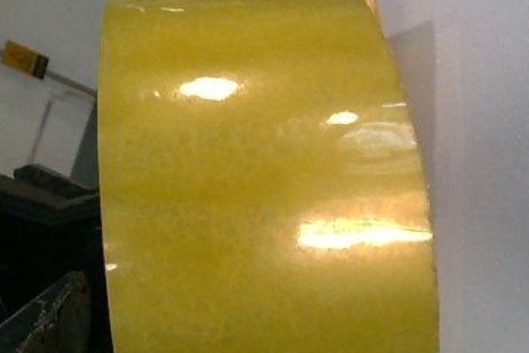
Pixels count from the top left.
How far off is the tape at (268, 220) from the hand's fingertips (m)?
The fingertips are 0.022 m from the tape at (268, 220).
